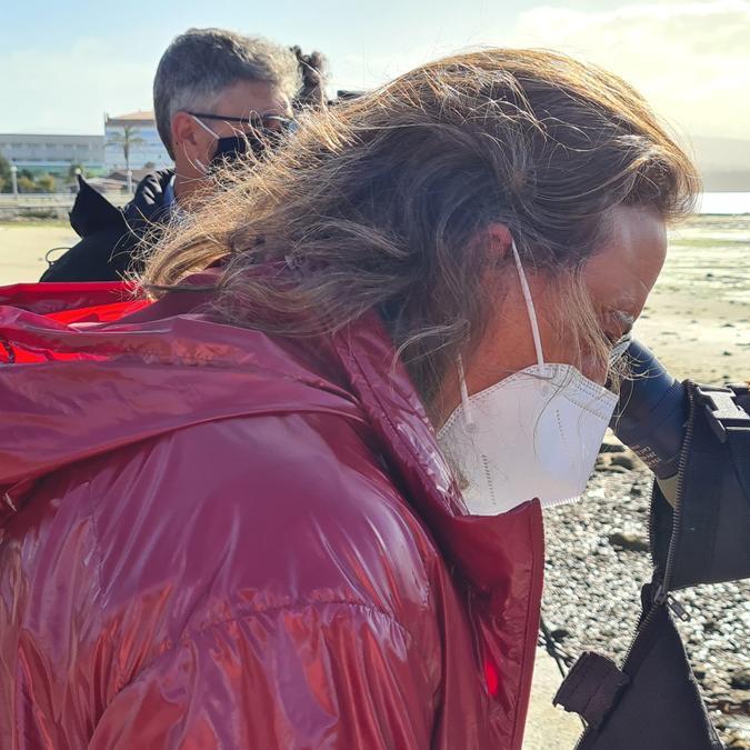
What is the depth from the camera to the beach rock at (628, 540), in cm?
471.1
